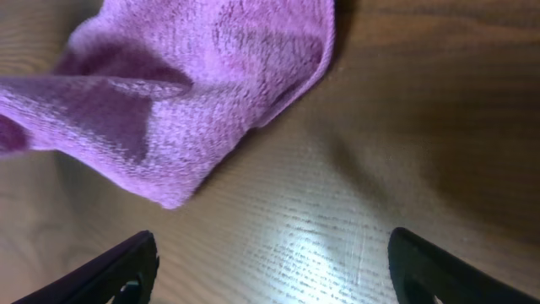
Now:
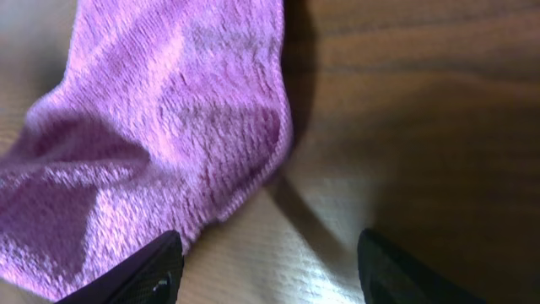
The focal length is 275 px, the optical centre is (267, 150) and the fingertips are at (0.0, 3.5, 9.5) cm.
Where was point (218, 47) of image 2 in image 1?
out of view
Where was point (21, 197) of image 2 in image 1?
[91, 99]
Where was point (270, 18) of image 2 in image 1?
out of view
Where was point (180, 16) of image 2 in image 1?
out of view
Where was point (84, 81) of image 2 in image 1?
[136, 8]
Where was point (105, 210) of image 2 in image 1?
[163, 115]
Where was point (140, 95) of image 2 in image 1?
[187, 26]
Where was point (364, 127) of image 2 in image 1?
[385, 57]
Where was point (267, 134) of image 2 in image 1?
[313, 55]
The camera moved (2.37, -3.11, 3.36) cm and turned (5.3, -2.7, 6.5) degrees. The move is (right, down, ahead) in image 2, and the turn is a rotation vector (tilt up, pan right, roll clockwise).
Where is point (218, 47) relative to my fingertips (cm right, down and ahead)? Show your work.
Same point in image 1: out of view, so can't triangulate
Depth ≈ 11.7 cm
Right of the camera = (x - centre x) × depth / focal length = (218 - 267) × 11.7 / 275 = -2.1 cm
Down from the camera = (y - centre y) × depth / focal length = (47 - 150) × 11.7 / 275 = -4.4 cm
Offset = (right, down, depth) - fingertips = (-2.1, -4.4, 11.7) - (0.0, 3.5, 9.5) = (-2.1, -7.9, 2.2) cm
Between the fingers? no
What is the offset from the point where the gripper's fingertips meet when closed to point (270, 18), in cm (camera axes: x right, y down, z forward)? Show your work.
Same point in image 1: out of view, so can't triangulate
Depth ≈ 11.3 cm
Right of the camera = (x - centre x) × depth / focal length = (270 - 267) × 11.3 / 275 = 0.1 cm
Down from the camera = (y - centre y) × depth / focal length = (18 - 150) × 11.3 / 275 = -5.4 cm
Offset = (right, down, depth) - fingertips = (0.1, -5.4, 11.3) - (0.0, 3.5, 9.5) = (0.1, -8.9, 1.8) cm
Between the fingers? no
